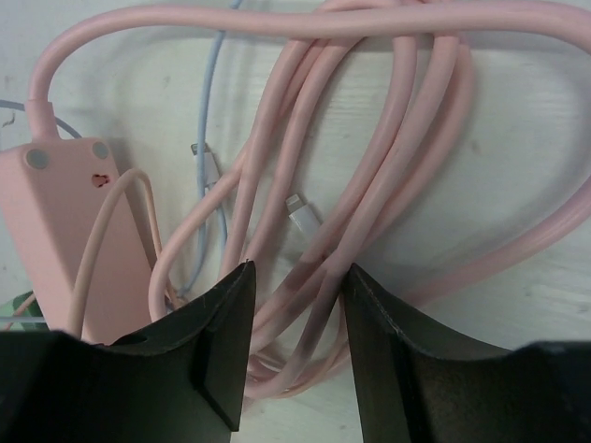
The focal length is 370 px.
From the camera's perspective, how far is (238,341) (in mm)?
115

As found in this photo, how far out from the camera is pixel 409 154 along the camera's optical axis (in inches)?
4.69

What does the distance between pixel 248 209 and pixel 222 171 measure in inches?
1.00

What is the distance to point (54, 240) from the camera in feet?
0.507

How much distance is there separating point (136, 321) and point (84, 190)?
0.067 metres

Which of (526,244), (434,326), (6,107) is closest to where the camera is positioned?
(434,326)

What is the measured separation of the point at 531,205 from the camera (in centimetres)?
11.8

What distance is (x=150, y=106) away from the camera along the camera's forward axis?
0.575ft

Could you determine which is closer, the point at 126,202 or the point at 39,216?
the point at 39,216

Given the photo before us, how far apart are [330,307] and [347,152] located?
2.37 inches

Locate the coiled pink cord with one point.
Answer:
(396, 137)

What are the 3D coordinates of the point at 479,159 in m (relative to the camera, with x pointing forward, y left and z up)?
(0.122, -0.062, 0.021)

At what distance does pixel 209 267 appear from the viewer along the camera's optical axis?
182 millimetres

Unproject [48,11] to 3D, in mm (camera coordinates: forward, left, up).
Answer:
(190, 126, 107)

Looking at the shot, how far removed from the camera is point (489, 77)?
0.379 ft

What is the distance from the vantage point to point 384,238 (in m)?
0.142

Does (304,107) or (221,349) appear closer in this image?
(221,349)

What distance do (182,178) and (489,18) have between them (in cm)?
13.6
